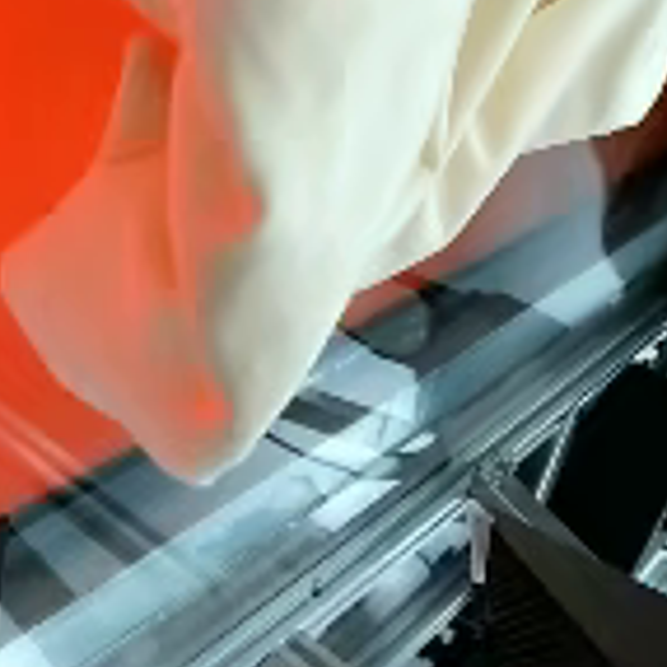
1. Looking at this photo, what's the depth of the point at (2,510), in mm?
317 mm
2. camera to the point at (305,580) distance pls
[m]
0.521 m
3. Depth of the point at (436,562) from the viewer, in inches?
27.4 in
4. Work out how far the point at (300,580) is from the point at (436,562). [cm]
19.4 cm
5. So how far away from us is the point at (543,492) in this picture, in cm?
74.9 cm
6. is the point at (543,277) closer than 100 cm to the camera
yes
